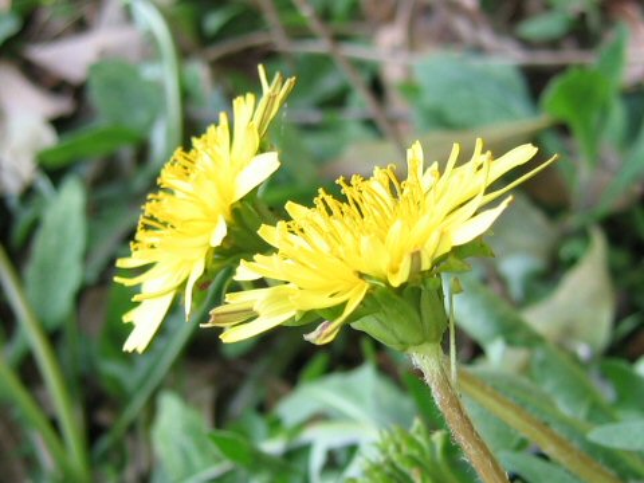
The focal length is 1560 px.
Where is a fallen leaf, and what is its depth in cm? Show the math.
Location: (578, 302)
Edges: (560, 341), (605, 239)
Apparent size = √((605 - 560)² + (341 - 239)²) = 111 px
Physical size ≈ 1.6 cm
Depth = focal length · physical size / apparent size = 1560 · 1.6 / 111 = 22.5 cm
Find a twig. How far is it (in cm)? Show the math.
Location: (395, 55)
Edges: (209, 47), (592, 59)
Apparent size = √((592 - 209)² + (59 - 47)²) = 383 px
Physical size ≈ 6.8 cm
Depth = focal length · physical size / apparent size = 1560 · 6.8 / 383 = 27.7 cm
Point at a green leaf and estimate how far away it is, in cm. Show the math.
Location: (58, 255)
Edges: (47, 328), (73, 177)
Apparent size = √((73 - 47)² + (328 - 177)²) = 153 px
Physical size ≈ 2.5 cm
Depth = focal length · physical size / apparent size = 1560 · 2.5 / 153 = 25.5 cm
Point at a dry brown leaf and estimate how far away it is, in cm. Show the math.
Location: (86, 51)
Edges: (31, 61), (141, 39)
Apparent size = √((141 - 31)² + (61 - 39)²) = 112 px
Physical size ≈ 2.1 cm
Depth = focal length · physical size / apparent size = 1560 · 2.1 / 112 = 29.2 cm
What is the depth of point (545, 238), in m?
0.24
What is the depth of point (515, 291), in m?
0.24
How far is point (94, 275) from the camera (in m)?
0.27
